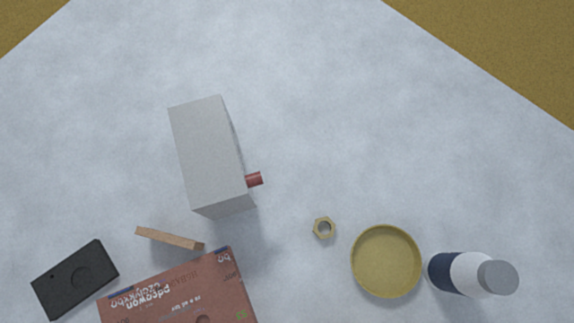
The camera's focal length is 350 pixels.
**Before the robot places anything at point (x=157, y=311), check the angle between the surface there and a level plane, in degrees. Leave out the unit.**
0

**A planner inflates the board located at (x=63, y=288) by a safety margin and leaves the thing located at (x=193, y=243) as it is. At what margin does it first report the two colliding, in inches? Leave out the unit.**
2

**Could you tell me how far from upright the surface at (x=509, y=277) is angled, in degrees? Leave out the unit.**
90

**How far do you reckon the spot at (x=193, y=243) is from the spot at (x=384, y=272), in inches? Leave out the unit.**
9

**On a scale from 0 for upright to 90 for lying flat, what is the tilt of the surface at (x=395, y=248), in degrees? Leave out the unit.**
90

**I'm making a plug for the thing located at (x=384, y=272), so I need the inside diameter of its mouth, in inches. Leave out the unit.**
3

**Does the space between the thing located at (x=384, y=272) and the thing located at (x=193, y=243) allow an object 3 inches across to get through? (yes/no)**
yes

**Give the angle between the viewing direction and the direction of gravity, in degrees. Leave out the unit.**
15

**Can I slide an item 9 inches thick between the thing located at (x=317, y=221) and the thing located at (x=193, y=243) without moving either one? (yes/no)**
no

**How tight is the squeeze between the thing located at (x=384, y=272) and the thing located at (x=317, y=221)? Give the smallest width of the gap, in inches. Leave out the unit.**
1

